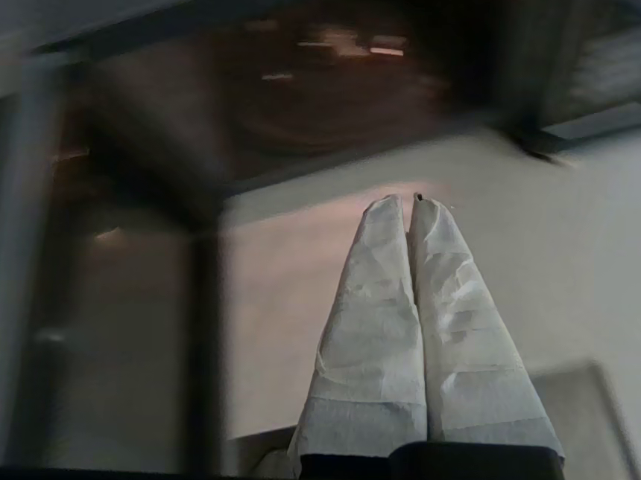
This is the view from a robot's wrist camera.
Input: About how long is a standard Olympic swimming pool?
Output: A standard Olympic swimming pool is 50 metres long.
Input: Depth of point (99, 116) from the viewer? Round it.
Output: 0.38 m
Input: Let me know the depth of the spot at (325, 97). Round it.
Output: 0.56 m
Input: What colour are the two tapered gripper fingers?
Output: The two gripper fingers are a whitish grey.
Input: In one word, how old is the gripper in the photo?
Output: Unknown; the photo can't show its age.
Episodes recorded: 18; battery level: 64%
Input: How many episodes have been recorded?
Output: 18 episodes have been recorded.
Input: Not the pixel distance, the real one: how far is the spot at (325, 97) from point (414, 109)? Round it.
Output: 0.11 m
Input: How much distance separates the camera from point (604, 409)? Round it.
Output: 0.42 m
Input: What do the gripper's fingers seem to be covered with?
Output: They seem to be covered with wrapped tape or a similar thin, wrinkled material.
